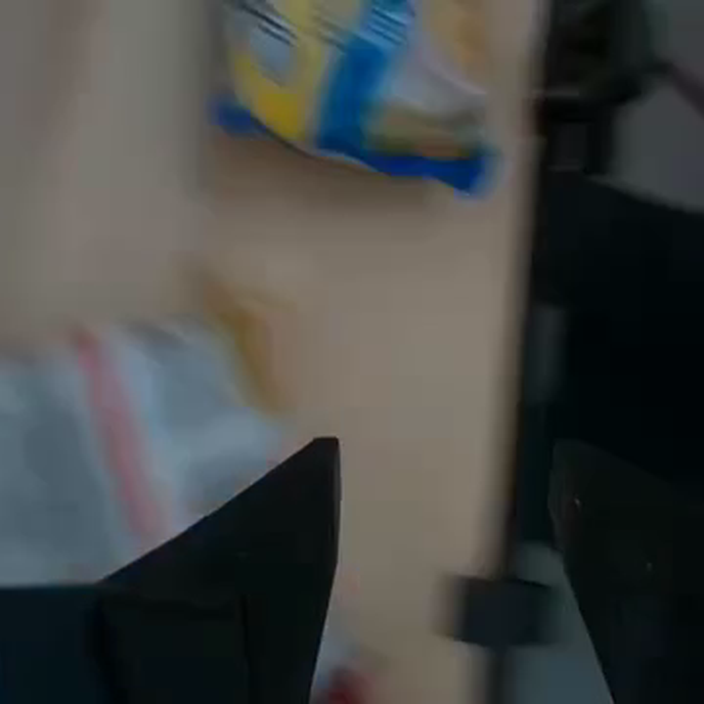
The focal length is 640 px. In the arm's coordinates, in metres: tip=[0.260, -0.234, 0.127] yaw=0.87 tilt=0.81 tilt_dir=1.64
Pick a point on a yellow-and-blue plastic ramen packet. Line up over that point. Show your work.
Yellow-and-blue plastic ramen packet: pixel (354, 71)
Spot straight below the gripper: (230, 471)
Error right in the picture: about 0.036 m
Error up in the picture: about 0.142 m
Picture right, in the arm's axes = (cos(yaw), sin(yaw)) = (cos(0.87), sin(0.87)) = (0.645, 0.764)
Picture up, in the arm's axes = (-sin(yaw), cos(yaw)) = (-0.764, 0.645)
Move = error right * picture right + error up * picture up = 0.036 * (0.645, 0.764) + 0.142 * (-0.764, 0.645) = (-0.085, 0.119) m
Target = tip + move = (0.260, -0.234) + (-0.085, 0.119) = (0.175, -0.115) m
Distance to move = sqrt((-0.085)^2 + 0.119^2) = 0.146 m
Lined up to begin with (within 0.02 m)? 0.146 >= 0.02, so no
